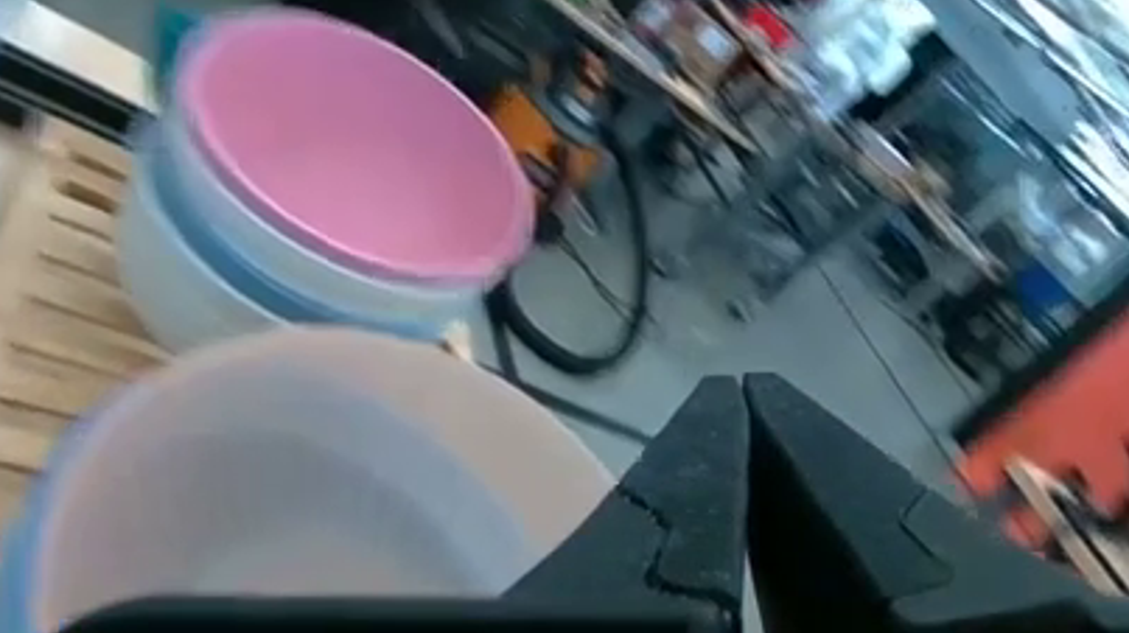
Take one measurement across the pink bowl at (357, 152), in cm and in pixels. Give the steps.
Physical size ~ 14.9 cm
Edge pixels: (196, 43), (515, 256)
Size in pixels = sqrt((515 - 196)**2 + (256 - 43)**2) = 384 px
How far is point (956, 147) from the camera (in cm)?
547.5
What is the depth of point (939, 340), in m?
5.92
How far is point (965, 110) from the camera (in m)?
5.40
